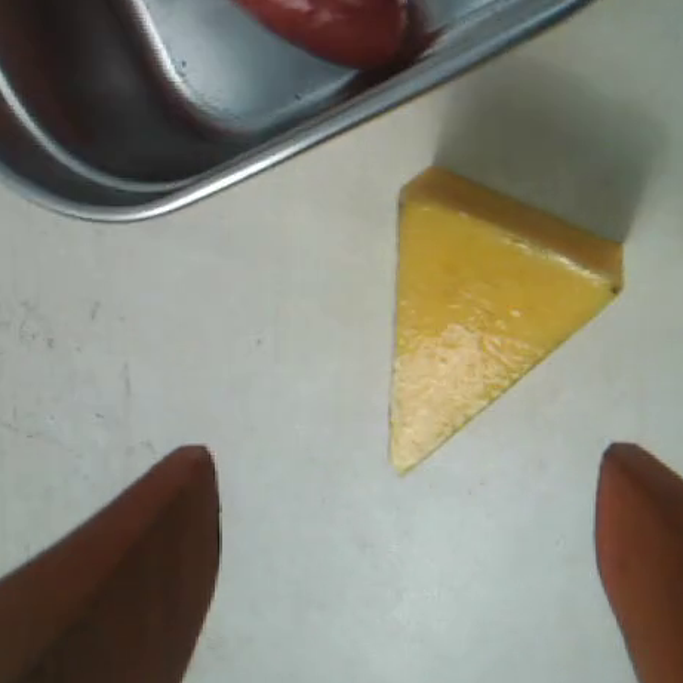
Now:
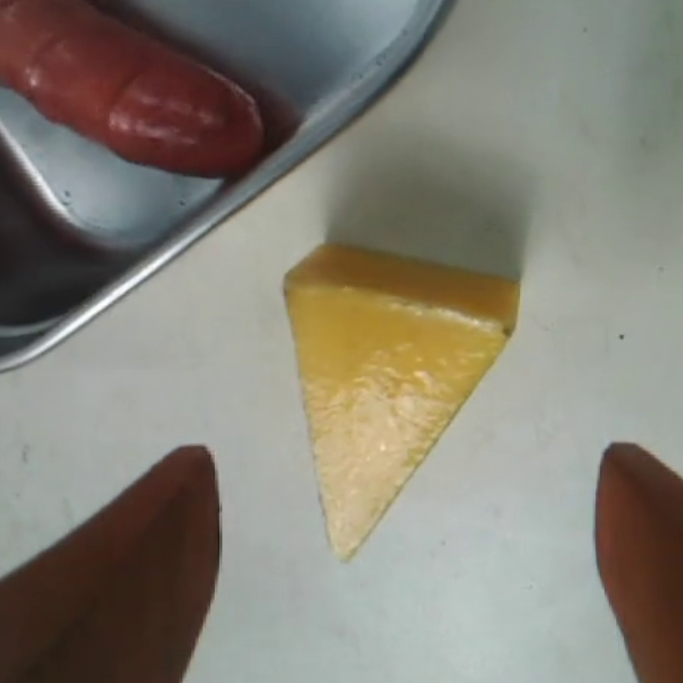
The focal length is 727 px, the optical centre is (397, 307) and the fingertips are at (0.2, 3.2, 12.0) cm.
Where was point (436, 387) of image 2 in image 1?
[529, 329]
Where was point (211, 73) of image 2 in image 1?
out of view
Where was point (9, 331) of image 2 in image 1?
[121, 183]
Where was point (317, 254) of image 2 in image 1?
[429, 175]
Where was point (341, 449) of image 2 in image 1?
[421, 369]
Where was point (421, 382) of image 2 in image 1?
[515, 322]
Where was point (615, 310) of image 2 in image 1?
out of view
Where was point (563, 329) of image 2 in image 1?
[658, 301]
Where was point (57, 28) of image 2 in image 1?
out of view
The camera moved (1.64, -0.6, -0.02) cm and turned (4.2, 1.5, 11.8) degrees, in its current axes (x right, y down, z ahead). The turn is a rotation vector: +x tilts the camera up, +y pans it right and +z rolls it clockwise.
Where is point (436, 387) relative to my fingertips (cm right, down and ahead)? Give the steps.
Match in image 1: (529, 329)
Lens distortion: small
Corrected for the turn = (529, 329) rotated by (-4.2, -1.5, -11.8) degrees = (517, 356)
Shift in x = 517 - 436 = 81 px
Pixels from centre = 517 - 397 = 120 px
Depth = (focal length * move right - pixels from centre * move ahead) / shift = (727 * 1.64 - 120 * (-0.02)) / 81 = (1192.28 - (-2.4)) / 81 = 1194.68 / 81 = 14.7 cm
Right of the camera = (x - centre x) * depth / focal length = (436 - 397) * 14.7 / 727 = 0.8 cm
Down from the camera = (y - centre y) * depth / focal length = (387 - 307) * 14.7 / 727 = 1.6 cm
Offset = (right, down, depth) - fingertips = (0.8, 1.6, 14.7) - (0.2, 3.2, 12.0) = (0.6, -1.6, 2.7) cm
Between the fingers? no
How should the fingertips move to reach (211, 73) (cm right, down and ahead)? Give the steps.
Match in image 1: out of view, so can't triangulate
Estimated depth: about 15.6 cm
Right of the camera = (x - centre x) * depth / focal length = (211 - 397) * 15.6 / 727 = -4.0 cm
Down from the camera = (y - centre y) * depth / focal length = (73 - 307) * 15.6 / 727 = -5.0 cm
Offset = (right, down, depth) - fingertips = (-4.0, -5.0, 15.6) - (0.2, 3.2, 12.0) = (-4.2, -8.2, 3.6) cm
Between the fingers? no
